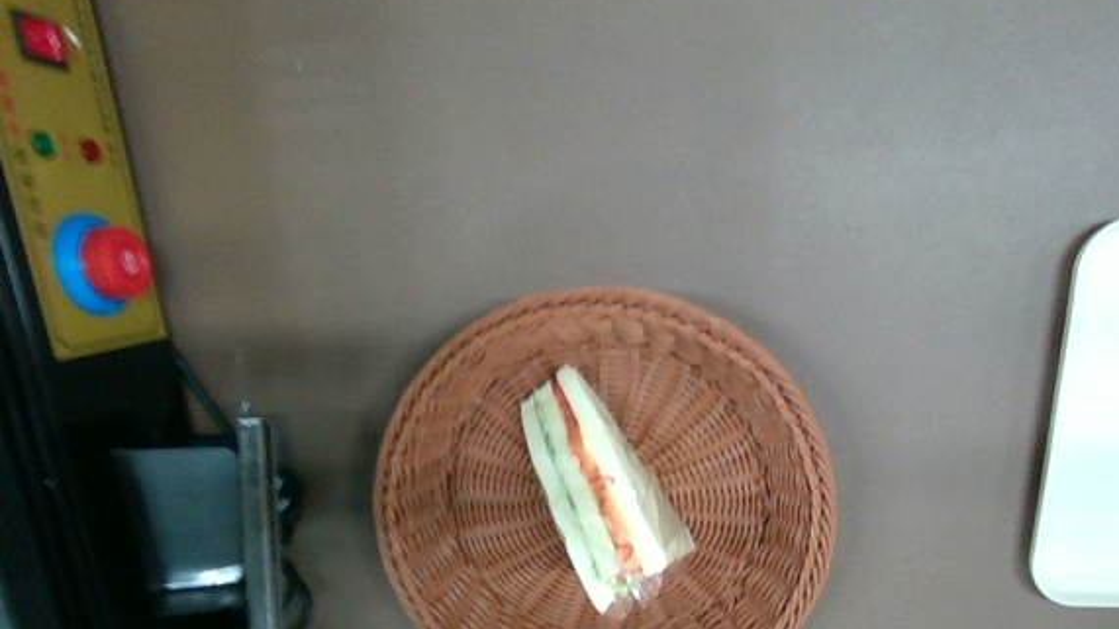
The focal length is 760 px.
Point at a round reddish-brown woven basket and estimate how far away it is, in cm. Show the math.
Location: (712, 412)
Endpoints: (375, 504), (835, 504)
Span in pixels = 835 − 375 = 460 px
Physical span ≈ 29.0 cm
Distance = focal length × physical span / span in pixels = 760 × 29.0 / 460 = 47.9 cm
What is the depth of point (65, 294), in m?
0.42
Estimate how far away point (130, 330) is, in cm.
47.5
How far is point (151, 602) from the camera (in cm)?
48.3
